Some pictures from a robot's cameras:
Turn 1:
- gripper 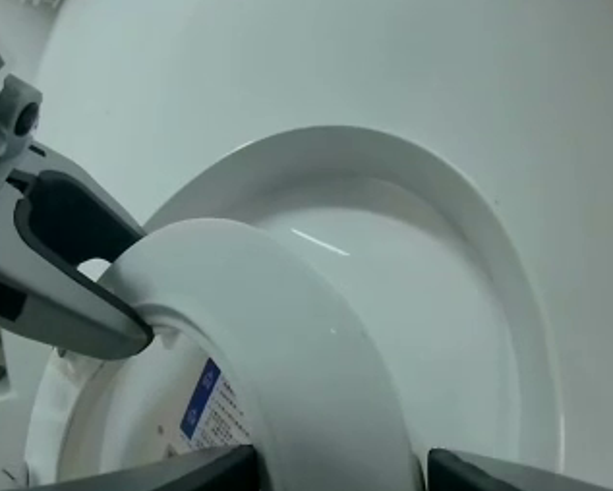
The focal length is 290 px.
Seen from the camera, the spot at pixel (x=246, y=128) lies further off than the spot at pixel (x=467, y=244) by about 16.7 cm.
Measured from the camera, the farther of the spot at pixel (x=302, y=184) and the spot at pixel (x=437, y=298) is the spot at pixel (x=302, y=184).
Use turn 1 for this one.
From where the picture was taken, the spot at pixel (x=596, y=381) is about 11.0 cm away.
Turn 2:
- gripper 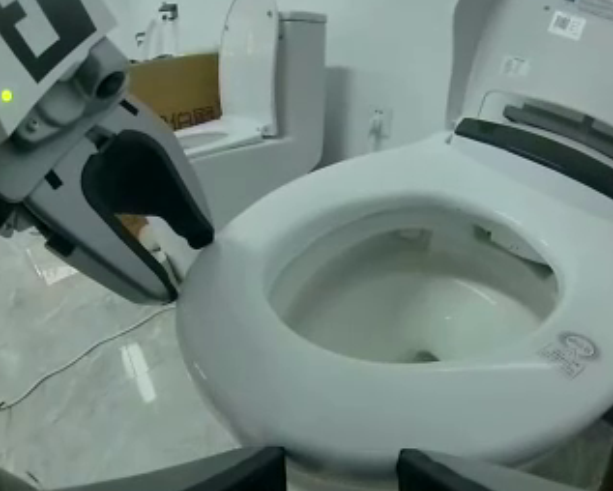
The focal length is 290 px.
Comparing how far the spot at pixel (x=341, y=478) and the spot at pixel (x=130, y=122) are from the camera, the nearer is the spot at pixel (x=341, y=478).
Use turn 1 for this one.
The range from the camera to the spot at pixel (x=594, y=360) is 11.5 cm.
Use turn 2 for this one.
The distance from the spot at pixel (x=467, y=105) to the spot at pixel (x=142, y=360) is 89.5 cm.
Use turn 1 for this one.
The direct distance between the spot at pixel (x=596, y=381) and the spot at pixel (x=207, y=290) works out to 21.7 cm.
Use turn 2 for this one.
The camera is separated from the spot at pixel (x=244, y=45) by 80.5 cm.
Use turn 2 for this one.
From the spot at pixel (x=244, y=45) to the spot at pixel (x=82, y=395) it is 102.9 cm.
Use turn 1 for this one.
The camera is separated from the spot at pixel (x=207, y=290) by 11.3 cm.
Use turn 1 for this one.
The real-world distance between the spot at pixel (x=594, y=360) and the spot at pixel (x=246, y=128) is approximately 36.1 cm.
